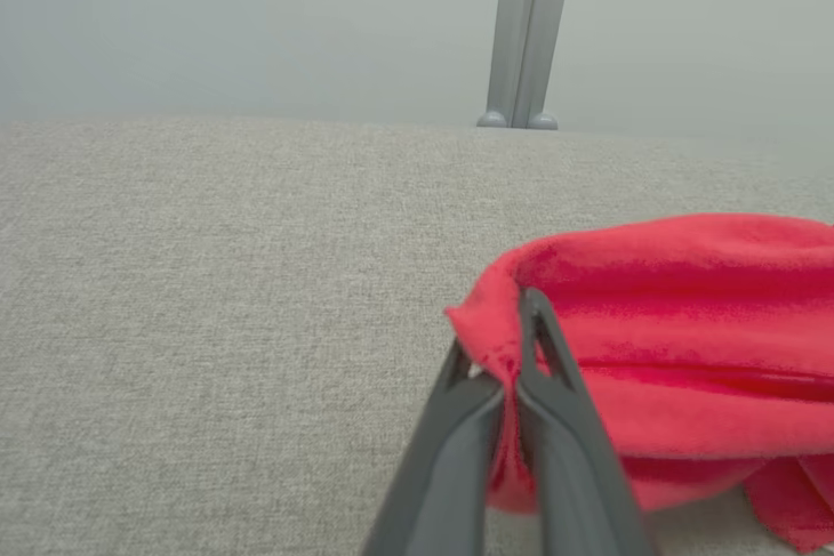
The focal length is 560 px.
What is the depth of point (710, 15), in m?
0.68
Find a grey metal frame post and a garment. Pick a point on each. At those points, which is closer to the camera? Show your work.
Grey metal frame post: at (528, 5), depth ~ 64.6 cm
Garment: at (802, 349), depth ~ 14.2 cm
Comparison: 14.2 < 64.6
Closer: garment
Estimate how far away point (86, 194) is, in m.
0.27
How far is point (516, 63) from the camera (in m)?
0.69
